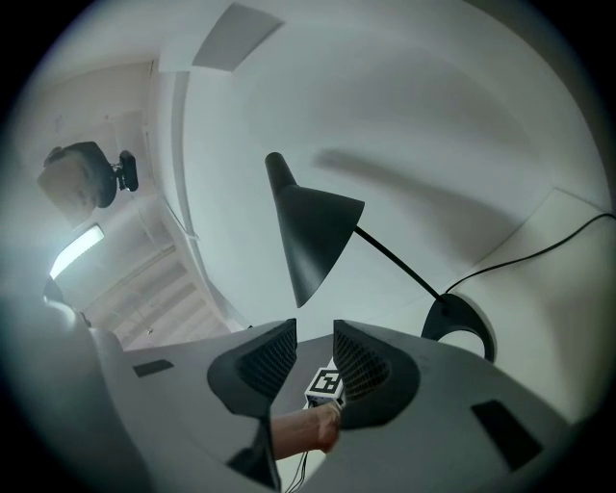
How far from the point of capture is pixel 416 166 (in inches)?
8.12

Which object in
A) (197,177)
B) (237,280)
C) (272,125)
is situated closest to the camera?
(272,125)

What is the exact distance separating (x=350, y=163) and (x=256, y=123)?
0.948 ft

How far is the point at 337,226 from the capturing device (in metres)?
0.13

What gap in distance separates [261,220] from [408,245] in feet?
1.51

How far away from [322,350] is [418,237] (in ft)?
1.98

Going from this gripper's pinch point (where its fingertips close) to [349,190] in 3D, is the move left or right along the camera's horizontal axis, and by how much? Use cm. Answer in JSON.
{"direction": "right", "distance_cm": 8.5}

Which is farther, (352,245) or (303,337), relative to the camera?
(303,337)

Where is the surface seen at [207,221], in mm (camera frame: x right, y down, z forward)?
(-663, -162, 785)

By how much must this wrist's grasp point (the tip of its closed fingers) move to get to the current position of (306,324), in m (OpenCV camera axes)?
(-0.032, 0.363, 0.635)

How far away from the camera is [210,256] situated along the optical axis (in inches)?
43.57

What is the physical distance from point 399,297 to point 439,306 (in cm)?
14.2

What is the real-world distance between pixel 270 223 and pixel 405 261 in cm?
41.8

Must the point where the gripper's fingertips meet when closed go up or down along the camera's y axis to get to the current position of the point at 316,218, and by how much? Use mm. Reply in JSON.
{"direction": "up", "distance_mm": 82}

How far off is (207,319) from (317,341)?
4.91m

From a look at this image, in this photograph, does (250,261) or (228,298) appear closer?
(250,261)

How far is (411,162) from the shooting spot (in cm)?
20.7

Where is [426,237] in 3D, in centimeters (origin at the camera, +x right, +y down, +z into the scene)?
(23.6, -2.2, 25.9)

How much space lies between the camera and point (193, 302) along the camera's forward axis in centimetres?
315.4

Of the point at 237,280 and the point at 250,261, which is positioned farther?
the point at 237,280

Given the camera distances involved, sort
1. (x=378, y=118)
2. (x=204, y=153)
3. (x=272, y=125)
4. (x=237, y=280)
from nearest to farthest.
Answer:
(x=378, y=118)
(x=272, y=125)
(x=204, y=153)
(x=237, y=280)

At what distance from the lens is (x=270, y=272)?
2.137ft

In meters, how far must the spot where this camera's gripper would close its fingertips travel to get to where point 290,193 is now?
0.13

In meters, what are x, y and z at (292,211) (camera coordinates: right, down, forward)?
(-0.022, -0.038, 0.146)

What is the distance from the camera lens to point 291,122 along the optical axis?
0.896ft

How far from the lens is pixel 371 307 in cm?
44.0

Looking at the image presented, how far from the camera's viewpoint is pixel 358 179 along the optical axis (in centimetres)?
27.6
